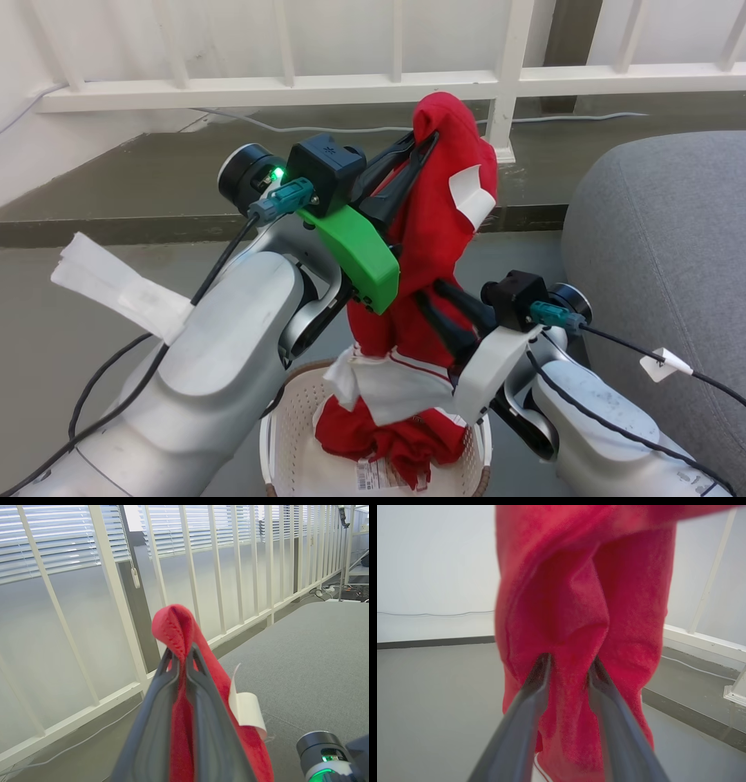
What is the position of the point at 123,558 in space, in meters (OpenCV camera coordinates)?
(-0.252, -0.350, 0.744)

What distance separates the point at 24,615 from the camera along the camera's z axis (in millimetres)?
679

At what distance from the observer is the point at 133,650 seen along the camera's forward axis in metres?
0.71

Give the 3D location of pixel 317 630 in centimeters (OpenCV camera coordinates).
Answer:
(54.2, -5.5, 77.4)

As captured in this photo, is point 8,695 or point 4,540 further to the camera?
point 8,695

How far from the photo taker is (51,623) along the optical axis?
74.3 centimetres

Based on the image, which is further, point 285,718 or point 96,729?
point 96,729

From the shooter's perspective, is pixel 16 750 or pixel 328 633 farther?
pixel 328 633

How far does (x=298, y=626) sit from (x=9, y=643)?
3.885ft

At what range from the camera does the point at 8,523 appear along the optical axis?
464 millimetres

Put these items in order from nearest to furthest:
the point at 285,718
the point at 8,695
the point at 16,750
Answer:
the point at 285,718 < the point at 16,750 < the point at 8,695

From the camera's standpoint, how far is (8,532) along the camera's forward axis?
47.0 centimetres

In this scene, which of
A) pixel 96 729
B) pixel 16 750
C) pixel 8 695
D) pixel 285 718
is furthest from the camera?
pixel 96 729

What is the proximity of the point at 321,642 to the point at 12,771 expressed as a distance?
1.28 meters

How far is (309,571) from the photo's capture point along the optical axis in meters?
1.78

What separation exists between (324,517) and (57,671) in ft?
8.14

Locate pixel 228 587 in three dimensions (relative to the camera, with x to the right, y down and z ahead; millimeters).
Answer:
(293, -374, 1240)

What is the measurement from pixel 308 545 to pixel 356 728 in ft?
5.75

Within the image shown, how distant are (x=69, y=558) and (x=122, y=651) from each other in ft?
1.67

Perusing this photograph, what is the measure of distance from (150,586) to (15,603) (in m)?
0.54

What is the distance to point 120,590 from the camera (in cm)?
62.9

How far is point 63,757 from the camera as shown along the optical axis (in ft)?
2.40

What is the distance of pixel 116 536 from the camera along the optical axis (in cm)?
70.3
